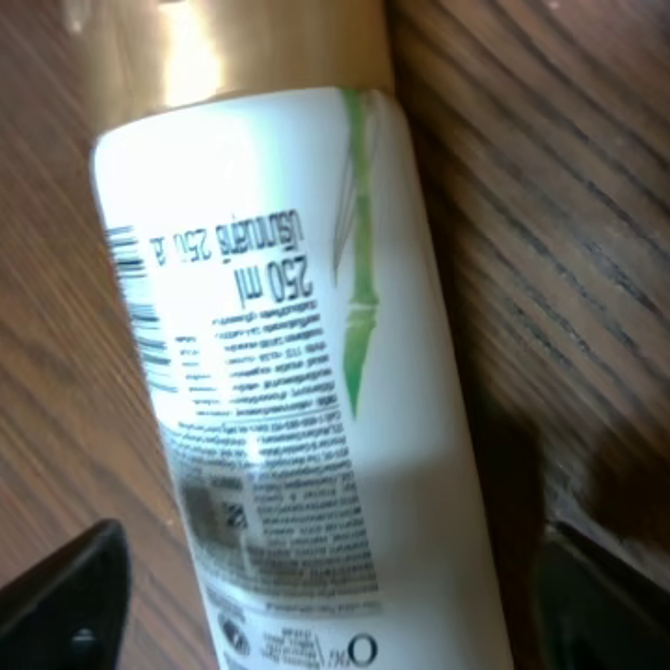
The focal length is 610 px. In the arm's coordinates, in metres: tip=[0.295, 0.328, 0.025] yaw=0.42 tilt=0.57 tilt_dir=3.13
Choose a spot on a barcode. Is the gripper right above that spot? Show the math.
Barcode: at (159, 352)
Where the gripper would land: (328, 553)
Offset right in the image ≈ -0.027 m
Offset up in the image ≈ 0.031 m
Image right, in the arm's axes = (cos(yaw), sin(yaw)) = (cos(0.42), sin(0.42)) = (0.913, 0.408)
Image up, in the arm's axes = (-sin(yaw), cos(yaw)) = (-0.408, 0.913)
Move = offset right × image right + offset up × image up = -0.027 × (0.913, 0.408) + 0.031 × (-0.408, 0.913) = (-0.037, 0.017) m
Target = tip + move = (0.295, 0.328) + (-0.037, 0.017) = (0.258, 0.345) m
Distance to move = √((-0.037)² + 0.017²) = 0.041 m
Lined up (within 0.02 m)? 0.041 ≥ 0.02, so no
